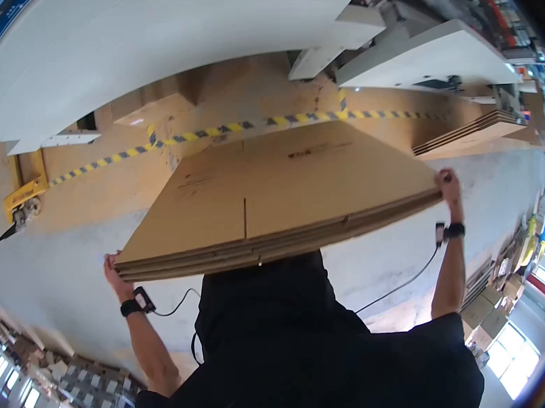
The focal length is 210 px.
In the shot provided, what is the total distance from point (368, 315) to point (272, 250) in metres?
1.90

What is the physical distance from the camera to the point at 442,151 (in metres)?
1.04

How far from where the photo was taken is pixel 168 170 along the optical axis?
1184 mm

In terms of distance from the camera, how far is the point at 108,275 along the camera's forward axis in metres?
0.43

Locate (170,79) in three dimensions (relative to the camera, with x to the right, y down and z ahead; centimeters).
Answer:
(-42.9, -54.2, 73.5)

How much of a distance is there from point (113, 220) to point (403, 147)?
196.2 centimetres

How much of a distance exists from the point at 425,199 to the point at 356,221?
22.0 cm

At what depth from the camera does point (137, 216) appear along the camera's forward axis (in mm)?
1219

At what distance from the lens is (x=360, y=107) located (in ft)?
4.39

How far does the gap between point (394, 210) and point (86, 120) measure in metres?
1.56

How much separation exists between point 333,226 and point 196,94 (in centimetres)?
109.4

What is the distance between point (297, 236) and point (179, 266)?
10.91 inches

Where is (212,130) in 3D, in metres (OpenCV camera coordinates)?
(-0.342, -0.427, 1.161)

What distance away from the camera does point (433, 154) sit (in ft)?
3.41

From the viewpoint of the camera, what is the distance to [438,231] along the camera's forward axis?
1.420ft

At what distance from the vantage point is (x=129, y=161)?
111.6cm

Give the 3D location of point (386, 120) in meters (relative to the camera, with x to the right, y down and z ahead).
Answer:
(0.780, -0.556, 1.224)

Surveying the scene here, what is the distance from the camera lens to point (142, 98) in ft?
2.34
